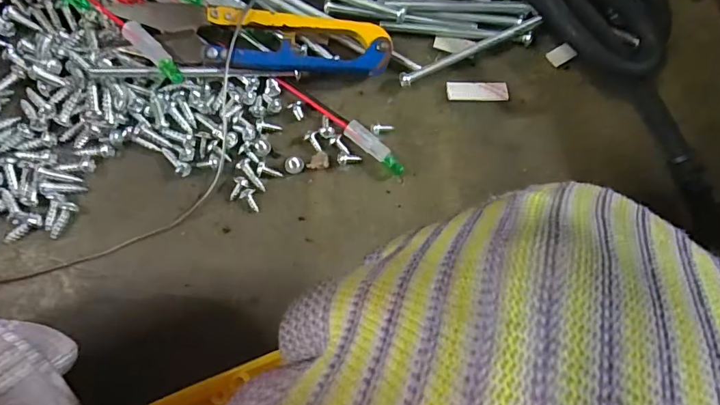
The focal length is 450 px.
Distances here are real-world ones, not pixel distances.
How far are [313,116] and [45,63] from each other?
9.7 centimetres

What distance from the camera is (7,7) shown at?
0.551 ft

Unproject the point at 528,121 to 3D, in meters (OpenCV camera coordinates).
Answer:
(0.069, -0.033, 0.182)

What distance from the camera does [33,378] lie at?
0.318 feet

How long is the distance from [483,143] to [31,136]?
168mm

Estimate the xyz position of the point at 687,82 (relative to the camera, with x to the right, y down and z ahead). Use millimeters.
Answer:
(139, -51, 188)

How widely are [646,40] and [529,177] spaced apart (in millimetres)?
63

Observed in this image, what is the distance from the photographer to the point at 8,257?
0.161 metres

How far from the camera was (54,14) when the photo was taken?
6.72 inches

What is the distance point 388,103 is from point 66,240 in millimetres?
129

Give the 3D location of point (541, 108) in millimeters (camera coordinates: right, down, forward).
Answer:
(74, -38, 182)

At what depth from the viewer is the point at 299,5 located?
0.176m

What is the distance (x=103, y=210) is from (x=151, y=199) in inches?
0.67

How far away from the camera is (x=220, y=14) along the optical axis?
0.547 feet

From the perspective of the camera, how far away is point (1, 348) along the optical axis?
0.313 ft

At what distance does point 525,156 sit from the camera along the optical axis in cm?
18.0

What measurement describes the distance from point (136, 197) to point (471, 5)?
0.495ft

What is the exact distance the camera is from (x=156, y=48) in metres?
0.161

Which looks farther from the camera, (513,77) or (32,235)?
(513,77)
